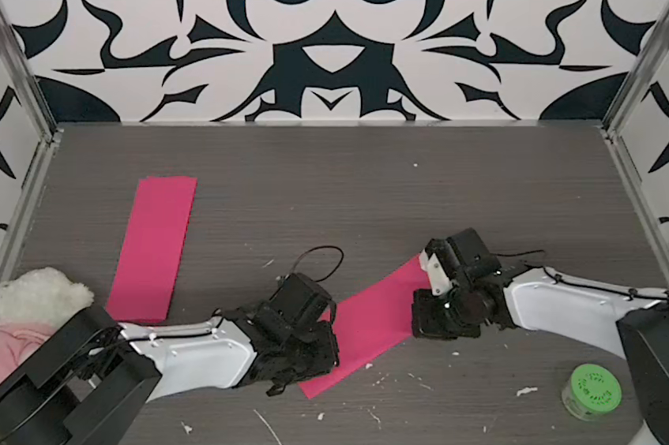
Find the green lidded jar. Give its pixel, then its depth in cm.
(585, 395), 83.6 cm
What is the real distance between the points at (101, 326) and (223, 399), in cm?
42.7
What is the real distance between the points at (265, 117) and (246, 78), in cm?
9.9
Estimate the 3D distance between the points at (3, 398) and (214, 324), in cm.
21.0
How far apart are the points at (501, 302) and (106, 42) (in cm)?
84.2
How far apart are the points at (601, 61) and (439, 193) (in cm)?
41.2
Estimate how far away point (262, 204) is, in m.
1.096
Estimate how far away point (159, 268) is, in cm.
101.2
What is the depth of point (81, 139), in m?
1.229
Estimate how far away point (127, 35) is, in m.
1.106
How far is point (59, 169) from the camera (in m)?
1.194
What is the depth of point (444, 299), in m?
0.838
